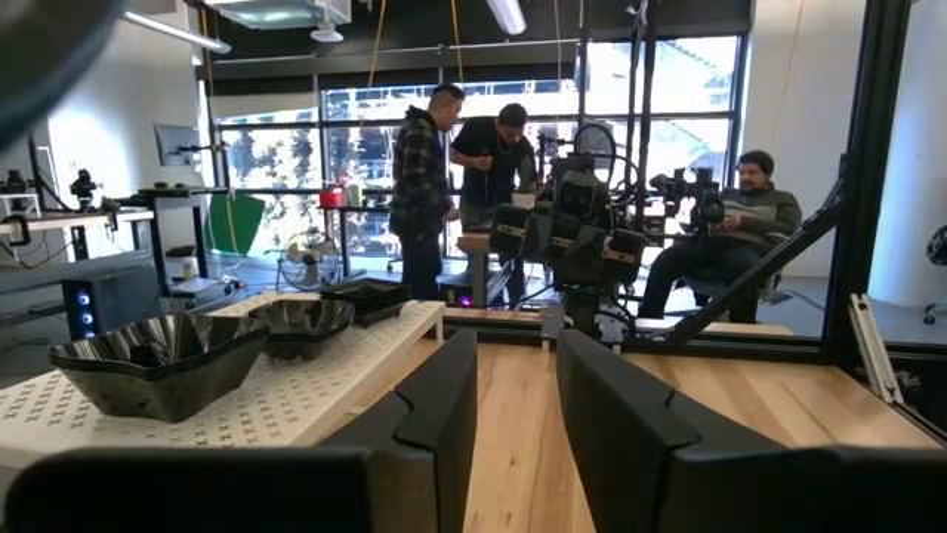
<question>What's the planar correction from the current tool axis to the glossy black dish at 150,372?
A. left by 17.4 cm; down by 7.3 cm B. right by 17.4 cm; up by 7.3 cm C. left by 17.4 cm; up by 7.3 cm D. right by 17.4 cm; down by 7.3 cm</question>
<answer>A</answer>
